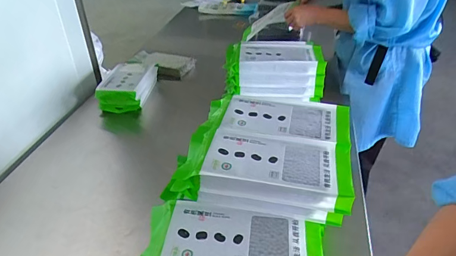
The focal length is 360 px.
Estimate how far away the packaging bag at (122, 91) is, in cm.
112.3
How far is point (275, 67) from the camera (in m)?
0.981
